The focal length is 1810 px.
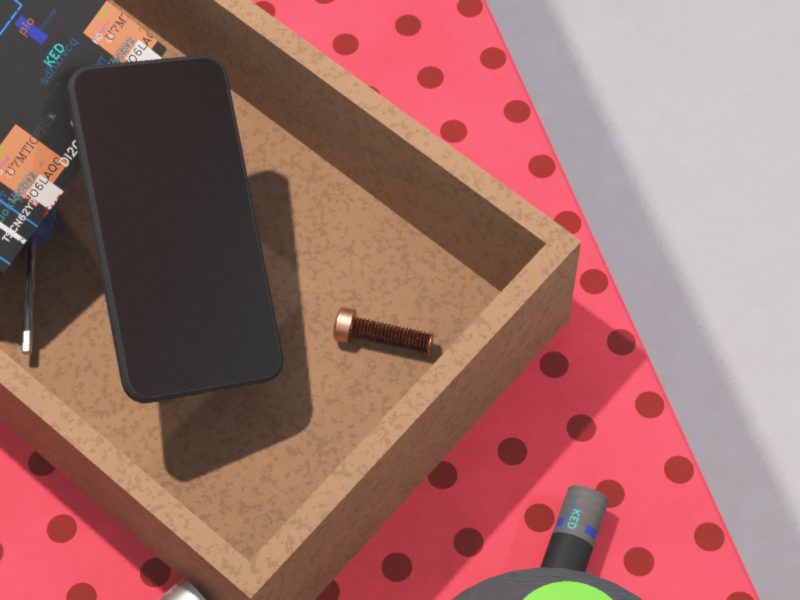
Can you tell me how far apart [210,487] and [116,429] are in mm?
50

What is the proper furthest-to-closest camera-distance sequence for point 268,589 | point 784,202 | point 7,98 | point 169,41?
point 784,202 > point 169,41 > point 7,98 > point 268,589

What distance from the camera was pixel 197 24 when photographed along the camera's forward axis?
83.6 centimetres

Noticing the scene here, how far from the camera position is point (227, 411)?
79.2 centimetres

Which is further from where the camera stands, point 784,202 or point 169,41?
point 784,202

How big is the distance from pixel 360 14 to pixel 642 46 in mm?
879

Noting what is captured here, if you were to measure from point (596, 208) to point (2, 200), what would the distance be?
0.954 meters

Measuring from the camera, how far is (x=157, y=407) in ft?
2.603

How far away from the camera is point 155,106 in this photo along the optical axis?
0.762 m

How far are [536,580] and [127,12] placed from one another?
47.6 cm

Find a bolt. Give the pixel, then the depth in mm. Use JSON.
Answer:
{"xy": [379, 332], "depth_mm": 796}

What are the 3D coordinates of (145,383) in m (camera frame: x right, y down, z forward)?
(-0.104, 0.034, 0.739)

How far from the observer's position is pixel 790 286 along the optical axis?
5.278ft

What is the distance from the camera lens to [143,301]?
74.5 cm

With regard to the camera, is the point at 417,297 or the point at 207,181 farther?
the point at 417,297

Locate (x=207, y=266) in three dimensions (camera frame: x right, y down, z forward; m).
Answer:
(-0.081, -0.014, 0.757)

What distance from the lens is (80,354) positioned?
2.642 ft

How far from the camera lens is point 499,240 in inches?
30.53
